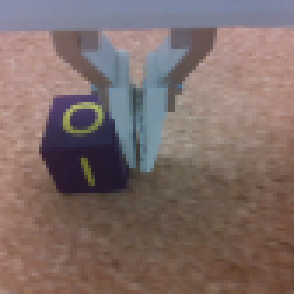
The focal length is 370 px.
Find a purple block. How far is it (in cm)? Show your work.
Location: (82, 152)
Edge pixels: (43, 143), (117, 143)
Span in the image = 117 − 43 = 74 px
Real span ≈ 3.4 cm
Distance from the camera = focal length × real span / span in the image = 370 × 3.4 / 74 = 17.0 cm
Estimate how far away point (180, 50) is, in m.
0.134
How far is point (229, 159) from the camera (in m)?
0.188
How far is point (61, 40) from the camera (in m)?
0.127
